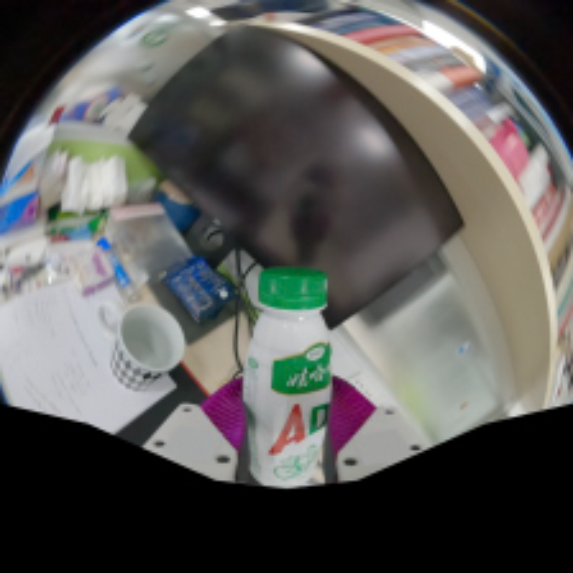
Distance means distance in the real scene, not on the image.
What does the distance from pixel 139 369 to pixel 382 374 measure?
0.498 meters

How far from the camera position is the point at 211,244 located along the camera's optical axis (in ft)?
1.501

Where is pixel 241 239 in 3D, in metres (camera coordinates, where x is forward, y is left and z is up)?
(0.351, 0.075, 0.074)

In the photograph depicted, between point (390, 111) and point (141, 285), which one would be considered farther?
point (141, 285)

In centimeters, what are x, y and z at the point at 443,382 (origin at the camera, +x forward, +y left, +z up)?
(41.7, -39.3, -24.5)

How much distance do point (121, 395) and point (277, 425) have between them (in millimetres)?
231

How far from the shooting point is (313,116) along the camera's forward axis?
24.2 centimetres

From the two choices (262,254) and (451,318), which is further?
(451,318)

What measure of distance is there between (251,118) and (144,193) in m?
0.303

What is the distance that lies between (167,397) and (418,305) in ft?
1.591

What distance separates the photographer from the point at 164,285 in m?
0.369

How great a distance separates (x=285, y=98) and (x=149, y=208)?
0.316 m

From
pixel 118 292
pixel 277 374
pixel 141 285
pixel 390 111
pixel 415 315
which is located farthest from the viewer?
pixel 415 315

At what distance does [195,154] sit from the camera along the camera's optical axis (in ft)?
0.931

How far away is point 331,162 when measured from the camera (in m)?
0.276

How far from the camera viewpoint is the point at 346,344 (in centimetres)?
45.9

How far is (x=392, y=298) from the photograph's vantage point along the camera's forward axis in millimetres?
432

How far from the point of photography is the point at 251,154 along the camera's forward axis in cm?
28.1

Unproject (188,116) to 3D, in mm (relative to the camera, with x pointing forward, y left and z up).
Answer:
(248, 159, 268)

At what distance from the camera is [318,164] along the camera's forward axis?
0.280 m

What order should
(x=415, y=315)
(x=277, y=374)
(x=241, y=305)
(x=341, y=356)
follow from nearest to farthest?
(x=277, y=374), (x=415, y=315), (x=341, y=356), (x=241, y=305)

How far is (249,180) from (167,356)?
266 millimetres

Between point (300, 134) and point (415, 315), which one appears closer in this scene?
point (300, 134)
